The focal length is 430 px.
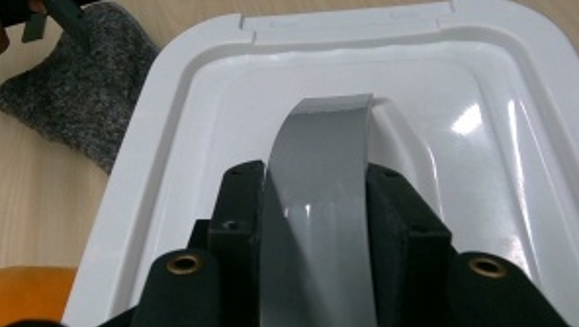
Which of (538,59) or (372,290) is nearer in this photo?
(372,290)

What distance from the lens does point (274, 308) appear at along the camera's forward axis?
3.20 inches

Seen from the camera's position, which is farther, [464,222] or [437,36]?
[437,36]

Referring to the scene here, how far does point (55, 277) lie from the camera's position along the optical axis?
0.20m

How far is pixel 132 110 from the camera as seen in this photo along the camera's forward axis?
12.40 inches

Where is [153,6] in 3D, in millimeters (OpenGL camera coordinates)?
(-142, 163, -436)

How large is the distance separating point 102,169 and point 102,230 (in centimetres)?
18.9

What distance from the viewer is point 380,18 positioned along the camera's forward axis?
196 millimetres

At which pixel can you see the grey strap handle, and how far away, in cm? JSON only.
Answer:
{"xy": [321, 224], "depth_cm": 8.6}

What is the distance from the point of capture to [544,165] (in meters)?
0.15

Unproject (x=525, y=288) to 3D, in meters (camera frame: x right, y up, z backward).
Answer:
(0.035, -0.019, -0.064)

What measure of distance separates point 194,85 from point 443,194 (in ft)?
0.38

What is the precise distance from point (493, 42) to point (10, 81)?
1.186 ft

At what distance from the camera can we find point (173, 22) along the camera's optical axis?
41.7 cm

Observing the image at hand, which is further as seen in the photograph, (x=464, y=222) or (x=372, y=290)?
(x=464, y=222)

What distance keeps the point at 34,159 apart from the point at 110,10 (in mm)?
143

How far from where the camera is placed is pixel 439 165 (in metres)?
0.16

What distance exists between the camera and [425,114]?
174 mm
